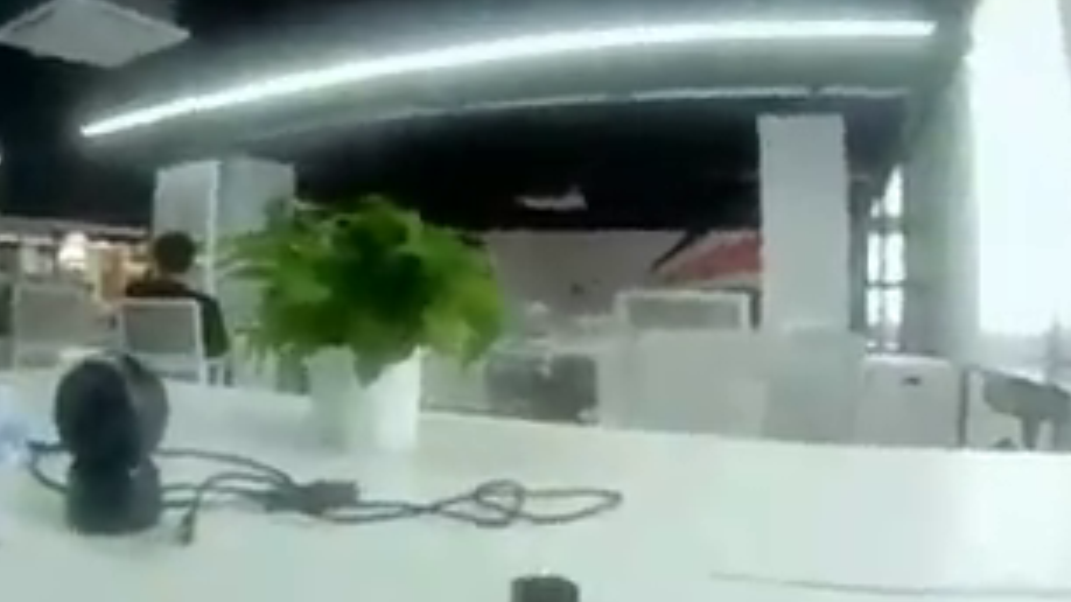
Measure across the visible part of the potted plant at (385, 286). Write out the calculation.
True span ~ 23.8 cm
Edge pixels: (301, 358), (451, 232)
Span in pixels = sqrt((451 - 301)**2 + (358 - 232)**2) = 196 px
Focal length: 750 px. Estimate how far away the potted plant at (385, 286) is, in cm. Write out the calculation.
Distance from the camera = focal length * true span / span in pixels = 750 * 23.8 / 196 = 91.1 cm
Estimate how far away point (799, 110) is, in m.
4.551
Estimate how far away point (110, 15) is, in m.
3.264
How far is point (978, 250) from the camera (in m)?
3.184
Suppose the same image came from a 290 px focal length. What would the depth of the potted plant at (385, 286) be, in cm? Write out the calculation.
Distance from the camera = focal length * true span / span in pixels = 290 * 23.8 / 196 = 35.2 cm
